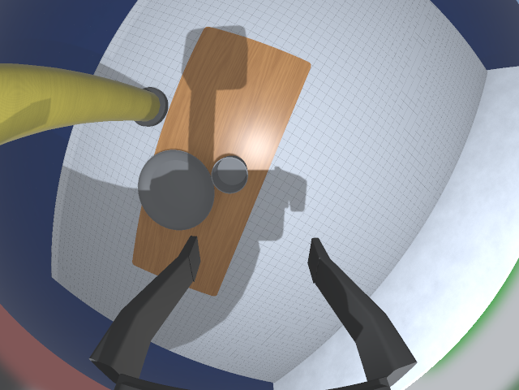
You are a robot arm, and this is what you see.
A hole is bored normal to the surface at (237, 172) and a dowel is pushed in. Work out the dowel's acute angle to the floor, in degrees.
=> 90
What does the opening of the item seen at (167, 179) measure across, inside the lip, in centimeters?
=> 18.4
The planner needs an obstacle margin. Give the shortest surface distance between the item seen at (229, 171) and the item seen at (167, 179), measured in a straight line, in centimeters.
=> 0.9
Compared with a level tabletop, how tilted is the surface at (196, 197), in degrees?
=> 0
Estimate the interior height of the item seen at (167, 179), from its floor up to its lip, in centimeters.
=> 1.9
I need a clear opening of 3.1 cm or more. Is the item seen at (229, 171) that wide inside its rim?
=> Yes
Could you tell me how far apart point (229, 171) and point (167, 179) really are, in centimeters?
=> 14.5
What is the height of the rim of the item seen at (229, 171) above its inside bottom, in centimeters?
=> 5.8
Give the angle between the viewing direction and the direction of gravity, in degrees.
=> 15
